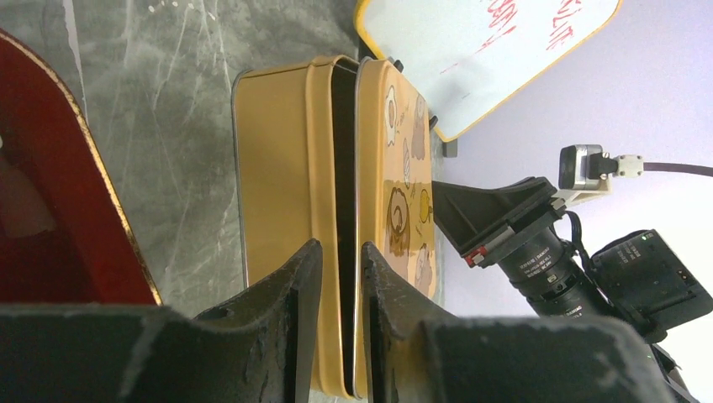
Which object, pixel x=646, y=252 or pixel x=225, y=146, has more distance to the camera?
(1) pixel x=646, y=252
(2) pixel x=225, y=146
(1)
Distance of pixel x=493, y=253 from the lens?
(1) 196 mm
(2) 317 mm
(2)
Pixel x=324, y=378 or pixel x=605, y=157: which one is nearer the camera?
(1) pixel x=324, y=378
(2) pixel x=605, y=157
(1)
